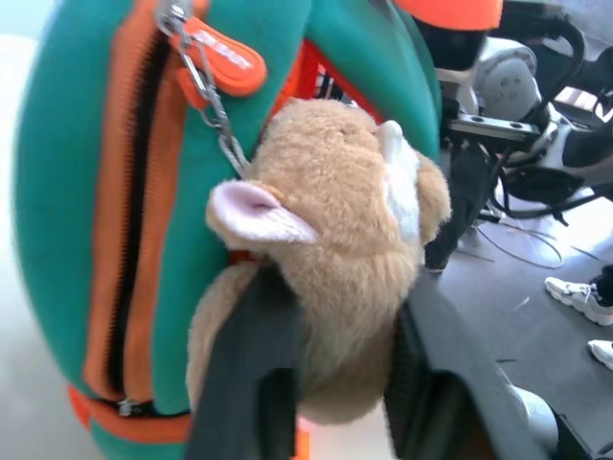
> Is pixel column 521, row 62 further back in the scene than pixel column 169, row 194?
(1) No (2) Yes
2
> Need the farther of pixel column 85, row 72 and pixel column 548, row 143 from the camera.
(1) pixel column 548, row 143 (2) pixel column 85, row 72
1
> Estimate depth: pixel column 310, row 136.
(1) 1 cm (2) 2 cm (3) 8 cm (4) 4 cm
3
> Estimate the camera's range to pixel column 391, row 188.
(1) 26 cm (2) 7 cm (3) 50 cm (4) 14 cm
2
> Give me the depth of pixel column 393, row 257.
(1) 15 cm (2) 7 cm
2
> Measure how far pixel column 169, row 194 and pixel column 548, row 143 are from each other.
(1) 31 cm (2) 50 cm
1
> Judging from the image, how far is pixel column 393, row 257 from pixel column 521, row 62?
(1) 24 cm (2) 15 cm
1
